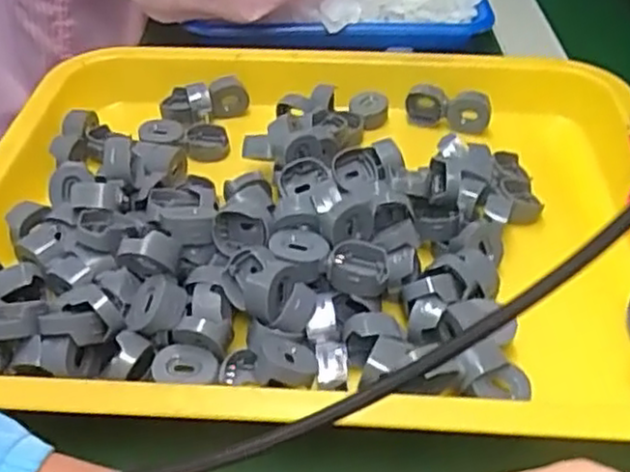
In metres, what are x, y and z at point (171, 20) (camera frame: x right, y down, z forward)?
(-0.111, -0.166, 0.550)

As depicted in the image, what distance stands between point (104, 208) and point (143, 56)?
175 millimetres

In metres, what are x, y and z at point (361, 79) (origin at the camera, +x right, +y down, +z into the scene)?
(0.032, -0.107, 0.488)

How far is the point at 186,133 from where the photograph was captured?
45.9cm

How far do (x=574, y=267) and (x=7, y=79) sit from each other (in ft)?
2.059

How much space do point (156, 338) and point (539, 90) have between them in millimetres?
317

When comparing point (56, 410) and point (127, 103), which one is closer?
point (56, 410)

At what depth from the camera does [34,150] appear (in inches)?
16.30

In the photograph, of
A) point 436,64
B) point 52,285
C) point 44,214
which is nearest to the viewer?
point 52,285

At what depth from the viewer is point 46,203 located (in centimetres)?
39.5

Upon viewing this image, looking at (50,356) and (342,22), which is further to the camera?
(342,22)

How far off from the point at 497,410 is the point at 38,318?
0.633 feet

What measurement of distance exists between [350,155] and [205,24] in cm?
21.2

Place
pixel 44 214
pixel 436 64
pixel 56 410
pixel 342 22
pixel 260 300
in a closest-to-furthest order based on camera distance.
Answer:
1. pixel 56 410
2. pixel 260 300
3. pixel 44 214
4. pixel 436 64
5. pixel 342 22

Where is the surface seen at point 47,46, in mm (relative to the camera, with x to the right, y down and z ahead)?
(-239, -169, 638)

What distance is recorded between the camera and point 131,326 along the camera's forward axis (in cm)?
31.7

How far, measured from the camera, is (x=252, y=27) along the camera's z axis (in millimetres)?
535

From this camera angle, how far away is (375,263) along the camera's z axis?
337mm

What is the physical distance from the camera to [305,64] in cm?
49.7

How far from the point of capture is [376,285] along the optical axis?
12.72 inches

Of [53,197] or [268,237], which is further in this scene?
[53,197]

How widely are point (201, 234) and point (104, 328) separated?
66 mm

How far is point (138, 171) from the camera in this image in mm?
402
